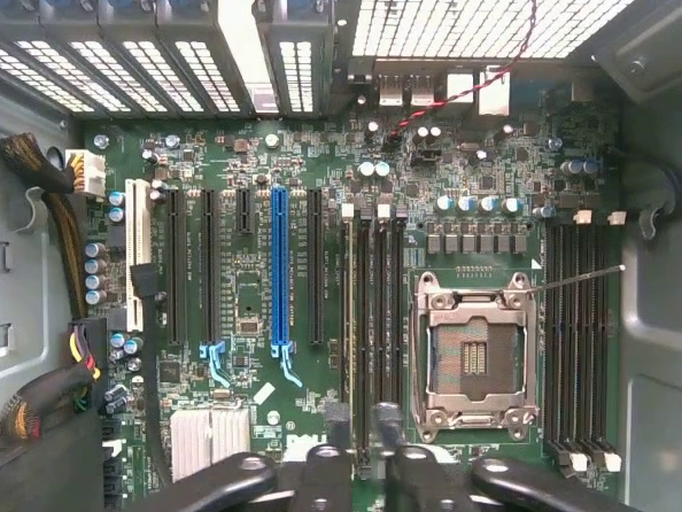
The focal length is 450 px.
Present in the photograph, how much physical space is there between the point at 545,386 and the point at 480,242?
0.10 m

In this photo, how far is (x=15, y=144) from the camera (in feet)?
0.65

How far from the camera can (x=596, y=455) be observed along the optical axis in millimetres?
262

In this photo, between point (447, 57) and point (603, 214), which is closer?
point (447, 57)

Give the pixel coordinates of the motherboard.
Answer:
[255,286]

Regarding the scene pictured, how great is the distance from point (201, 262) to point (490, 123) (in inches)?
7.33

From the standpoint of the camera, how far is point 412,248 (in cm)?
27.5

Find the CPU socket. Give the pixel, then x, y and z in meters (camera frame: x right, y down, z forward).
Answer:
(471, 355), at (0.079, 0.060, 0.273)

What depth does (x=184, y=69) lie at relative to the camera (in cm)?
20.0

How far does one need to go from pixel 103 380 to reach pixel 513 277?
0.826 ft

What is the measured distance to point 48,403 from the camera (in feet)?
0.65

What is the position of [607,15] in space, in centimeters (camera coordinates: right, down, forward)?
(11.6, -10.5, 20.0)

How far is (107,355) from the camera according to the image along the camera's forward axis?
0.26m

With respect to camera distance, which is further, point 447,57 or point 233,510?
point 447,57

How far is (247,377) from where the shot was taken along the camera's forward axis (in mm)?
270

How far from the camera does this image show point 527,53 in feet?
0.78

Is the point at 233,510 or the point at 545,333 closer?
the point at 233,510

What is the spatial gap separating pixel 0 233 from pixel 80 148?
8.0 centimetres

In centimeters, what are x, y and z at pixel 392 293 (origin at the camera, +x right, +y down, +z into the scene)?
(3.1, 2.2, 27.2)
